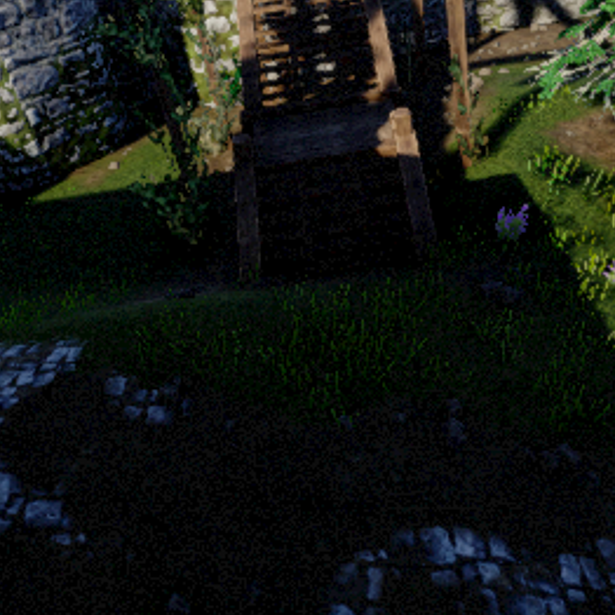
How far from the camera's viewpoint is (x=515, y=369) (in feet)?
31.6

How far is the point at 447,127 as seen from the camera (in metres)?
17.2

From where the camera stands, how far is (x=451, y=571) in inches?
293

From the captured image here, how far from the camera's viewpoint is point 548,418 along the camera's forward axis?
910cm

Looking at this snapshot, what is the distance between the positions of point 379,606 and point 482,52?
730 inches

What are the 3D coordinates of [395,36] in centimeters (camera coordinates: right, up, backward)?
(282, 864, -2319)

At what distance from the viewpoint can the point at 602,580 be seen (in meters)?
7.63

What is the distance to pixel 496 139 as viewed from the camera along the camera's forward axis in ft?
52.2

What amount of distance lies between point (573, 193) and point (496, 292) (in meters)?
4.22

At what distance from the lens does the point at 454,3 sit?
13.4 metres

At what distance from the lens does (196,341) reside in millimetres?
9583

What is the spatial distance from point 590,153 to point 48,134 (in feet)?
48.0

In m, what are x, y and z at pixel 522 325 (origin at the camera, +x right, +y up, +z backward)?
(2.99, -0.21, -10.39)

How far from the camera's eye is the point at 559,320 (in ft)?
34.6

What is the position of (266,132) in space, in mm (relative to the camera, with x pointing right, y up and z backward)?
(-832, 3703, -15498)
